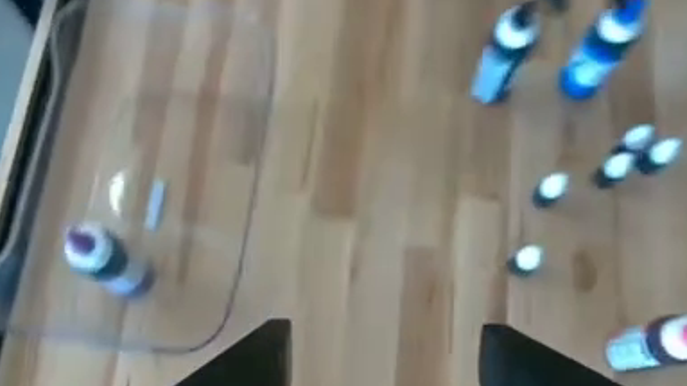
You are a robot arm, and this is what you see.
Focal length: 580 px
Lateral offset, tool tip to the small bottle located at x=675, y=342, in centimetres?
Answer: Should be 20.7cm to the right.
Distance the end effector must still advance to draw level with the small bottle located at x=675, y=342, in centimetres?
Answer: Around 24.1cm forward.
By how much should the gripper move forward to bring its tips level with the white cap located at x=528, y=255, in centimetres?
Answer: About 33.1cm, forward only.
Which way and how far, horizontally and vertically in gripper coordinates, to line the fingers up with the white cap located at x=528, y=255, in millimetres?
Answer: It's 134mm to the right and 104mm down.
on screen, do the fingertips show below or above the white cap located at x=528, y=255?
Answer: In the picture, the fingertips are below the white cap located at x=528, y=255.
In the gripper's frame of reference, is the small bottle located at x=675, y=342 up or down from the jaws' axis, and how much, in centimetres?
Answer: It's 13.0cm down.
